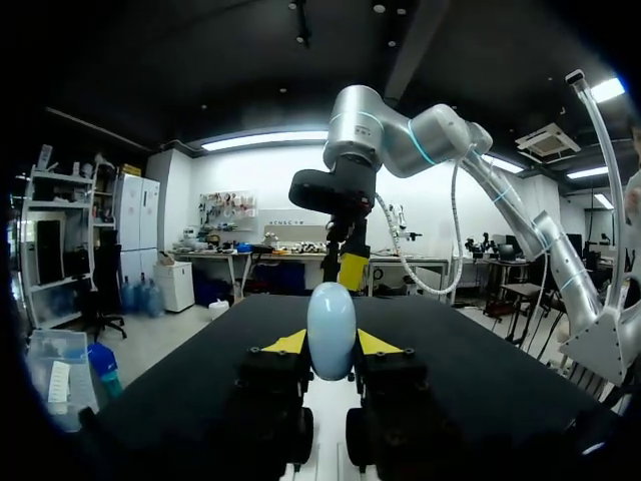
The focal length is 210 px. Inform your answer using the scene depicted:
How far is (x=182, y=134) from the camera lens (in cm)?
253.4

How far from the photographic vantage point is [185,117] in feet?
7.897

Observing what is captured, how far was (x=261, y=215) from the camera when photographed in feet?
10.222

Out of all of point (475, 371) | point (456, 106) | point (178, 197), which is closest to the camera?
point (475, 371)

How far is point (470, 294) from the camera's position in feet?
10.305

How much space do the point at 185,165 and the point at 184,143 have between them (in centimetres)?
43.2

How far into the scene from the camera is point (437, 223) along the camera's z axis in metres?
3.064

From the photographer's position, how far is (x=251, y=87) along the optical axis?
220.9cm

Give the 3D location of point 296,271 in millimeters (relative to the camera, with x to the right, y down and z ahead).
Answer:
(-520, 254, 2824)

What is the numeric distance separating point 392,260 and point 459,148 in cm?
207.2

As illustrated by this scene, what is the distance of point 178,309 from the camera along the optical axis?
2045 millimetres

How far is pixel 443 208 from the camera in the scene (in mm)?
3066

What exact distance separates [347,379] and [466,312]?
300.7cm

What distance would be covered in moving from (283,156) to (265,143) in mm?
419

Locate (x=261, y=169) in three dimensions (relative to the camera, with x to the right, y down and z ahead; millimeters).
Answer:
(-1193, -1339, 3106)

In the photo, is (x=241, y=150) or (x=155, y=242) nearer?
(x=155, y=242)

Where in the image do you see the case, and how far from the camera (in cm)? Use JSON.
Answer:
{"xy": [331, 325], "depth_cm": 8.9}

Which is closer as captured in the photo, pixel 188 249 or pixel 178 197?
pixel 188 249
